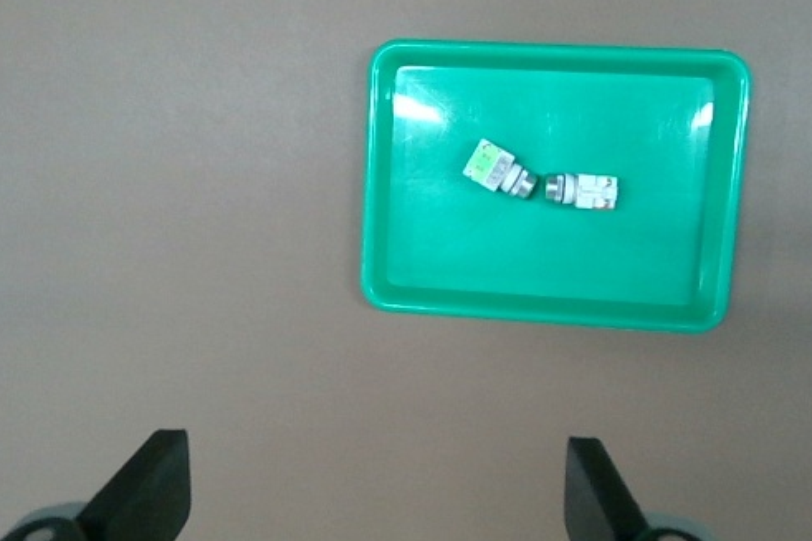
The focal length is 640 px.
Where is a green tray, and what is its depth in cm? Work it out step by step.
Location: (654, 118)
Endpoints: (366, 177), (738, 192)
Size in the image = √((738 - 366)² + (192 - 177)²) = 372 px
Actual size ≈ 33.6 cm
Depth = focal length × actual size / size in the image = 640 × 33.6 / 372 = 57.8 cm
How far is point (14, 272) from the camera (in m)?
0.671
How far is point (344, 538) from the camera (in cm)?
67.1
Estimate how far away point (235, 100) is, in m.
0.625
